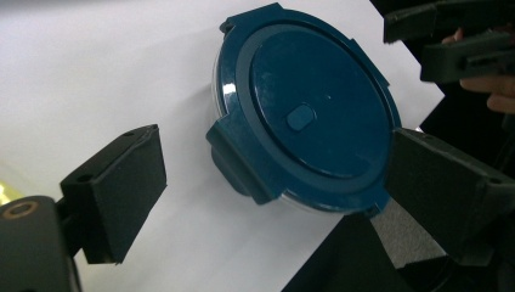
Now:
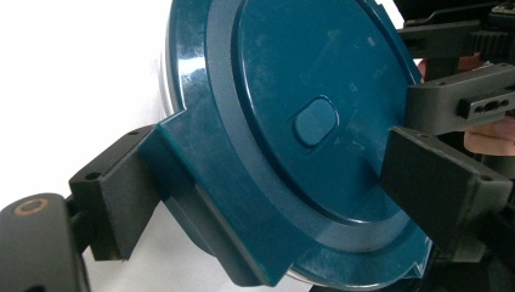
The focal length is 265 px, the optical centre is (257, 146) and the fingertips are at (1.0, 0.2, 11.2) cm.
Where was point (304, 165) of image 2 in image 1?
[293, 141]
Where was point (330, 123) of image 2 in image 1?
[310, 118]
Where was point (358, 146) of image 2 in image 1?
[332, 129]
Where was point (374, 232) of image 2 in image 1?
[346, 183]
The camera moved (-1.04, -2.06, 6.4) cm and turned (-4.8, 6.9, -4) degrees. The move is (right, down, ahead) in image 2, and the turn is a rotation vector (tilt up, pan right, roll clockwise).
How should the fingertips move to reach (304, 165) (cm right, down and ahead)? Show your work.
In image 1: (293, 141)
Lens distortion: small
Corrected for the turn = (293, 141) rotated by (4.8, -6.9, 4) degrees = (262, 120)
Disparity in y = 120 - 165 = -45 px
Pixels from centre = 120 - 146 = -26 px
Depth = (focal length * move down - pixels from centre * move ahead) / disparity = (265 * (-2.06) - (-26) * 6.4) / (-45) = (-545.9 - (-166.4)) / (-45) = -379.5 / (-45) = 8.4 cm
Right of the camera = (x - centre x) * depth / focal length = (304 - 257) * 8.4 / 265 = 1.5 cm
Down from the camera = (y - centre y) * depth / focal length = (165 - 146) * 8.4 / 265 = 0.6 cm
From the fingertips = (right, down, depth) - fingertips = (1.5, 0.6, 8.4) - (1.0, 0.2, 11.2) = (0.5, 0.4, -2.8) cm
Between the fingers? maybe
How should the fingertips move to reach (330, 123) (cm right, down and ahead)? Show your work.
In image 1: (310, 118)
Lens distortion: small
Corrected for the turn = (310, 118) rotated by (4.8, -6.9, 4) degrees = (280, 99)
Disparity in x = 280 - 330 = -50 px
Pixels from centre = 280 - 257 = 23 px
Depth = (focal length * move right - pixels from centre * move ahead) / disparity = (265 * (-1.04) - 23 * 6.4) / (-50) = (-275.6 - 147.2) / (-50) = -422.8 / (-50) = 8.5 cm
Right of the camera = (x - centre x) * depth / focal length = (330 - 257) * 8.5 / 265 = 2.3 cm
Down from the camera = (y - centre y) * depth / focal length = (123 - 146) * 8.5 / 265 = -0.7 cm
From the fingertips = (right, down, depth) - fingertips = (2.3, -0.7, 8.5) - (1.0, 0.2, 11.2) = (1.3, -0.9, -2.7) cm
Between the fingers? maybe
